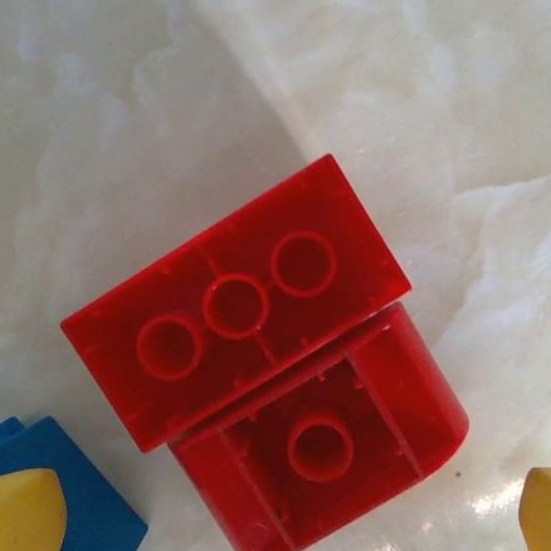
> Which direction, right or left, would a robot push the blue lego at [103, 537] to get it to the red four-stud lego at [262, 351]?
right
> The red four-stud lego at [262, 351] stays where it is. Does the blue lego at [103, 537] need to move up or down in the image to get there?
up
